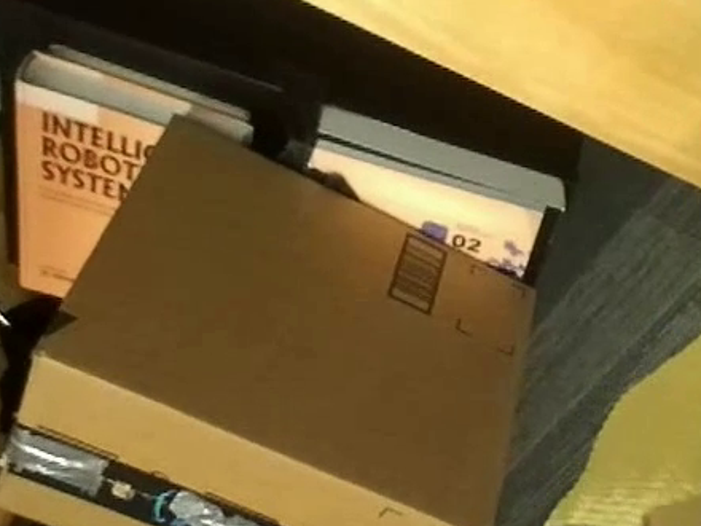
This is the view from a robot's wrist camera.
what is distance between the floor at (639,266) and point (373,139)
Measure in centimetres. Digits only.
78.5
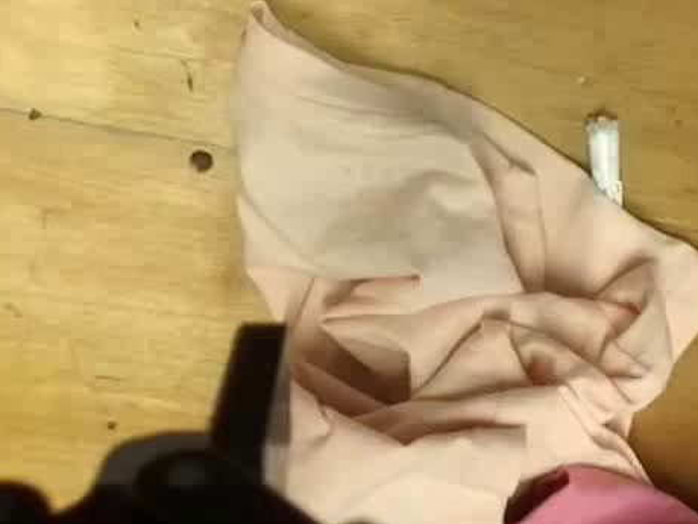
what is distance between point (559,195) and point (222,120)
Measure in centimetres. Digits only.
14.1
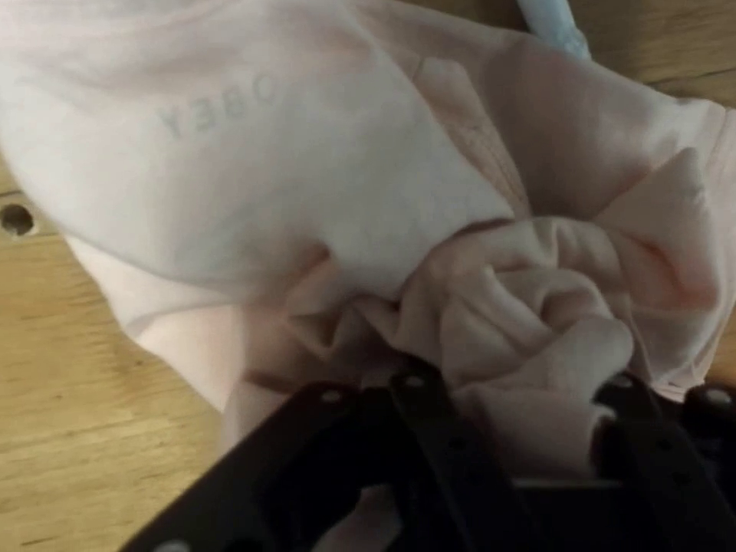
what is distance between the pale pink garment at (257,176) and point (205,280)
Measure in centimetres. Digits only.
3.2
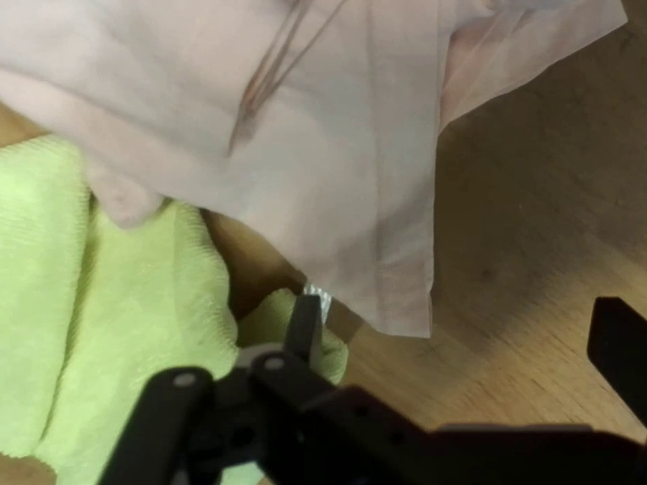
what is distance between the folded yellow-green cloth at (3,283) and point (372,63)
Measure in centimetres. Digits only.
16.2
